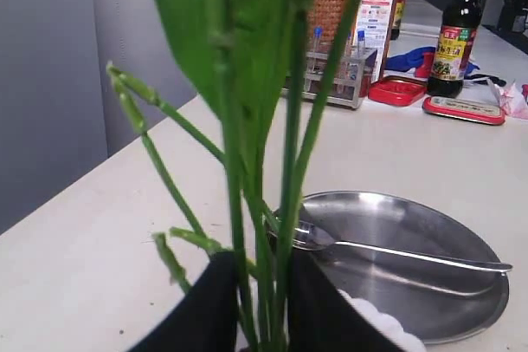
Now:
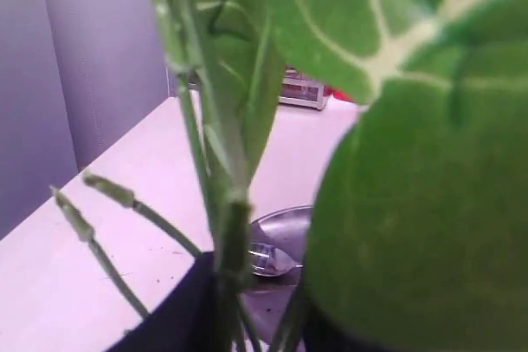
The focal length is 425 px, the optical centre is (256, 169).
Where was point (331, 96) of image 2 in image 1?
[366, 97]
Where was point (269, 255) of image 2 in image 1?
[309, 231]
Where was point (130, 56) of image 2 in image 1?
[165, 55]
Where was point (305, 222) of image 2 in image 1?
[345, 206]
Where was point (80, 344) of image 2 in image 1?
[124, 298]
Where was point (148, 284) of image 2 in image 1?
[189, 251]
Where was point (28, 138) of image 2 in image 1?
[65, 122]
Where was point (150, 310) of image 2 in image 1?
[191, 273]
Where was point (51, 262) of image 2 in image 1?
[94, 224]
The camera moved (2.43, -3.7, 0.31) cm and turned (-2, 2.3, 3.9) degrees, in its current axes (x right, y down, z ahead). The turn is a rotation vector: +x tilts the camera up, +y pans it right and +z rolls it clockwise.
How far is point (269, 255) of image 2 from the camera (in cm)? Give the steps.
Match in image 1: (309, 231)
Lens distortion: small
Corrected for the turn = (309, 231) rotated by (2, -2.3, -3.9) degrees = (295, 213)
Shift in y = 213 - 255 = -42 px
Pixels from centre = 213 - 169 = 44 px
Depth = (focal length * move down - pixels from centre * move ahead) / shift = (425 * (-3.7) - 44 * 0.31) / (-42) = (-1572.5 - 13.64) / (-42) = -1586.14 / (-42) = 37.8 cm
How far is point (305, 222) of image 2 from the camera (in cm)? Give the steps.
Match in image 1: (345, 206)
Lens distortion: small
Corrected for the turn = (345, 206) rotated by (2, -2.3, -3.9) degrees = (329, 185)
Shift in y = 185 - 222 = -37 px
Pixels from centre = 185 - 169 = 16 px
Depth = (focal length * move down - pixels from centre * move ahead) / shift = (425 * (-3.7) - 16 * 0.31) / (-37) = (-1572.5 - 4.96) / (-37) = -1577.46 / (-37) = 42.6 cm
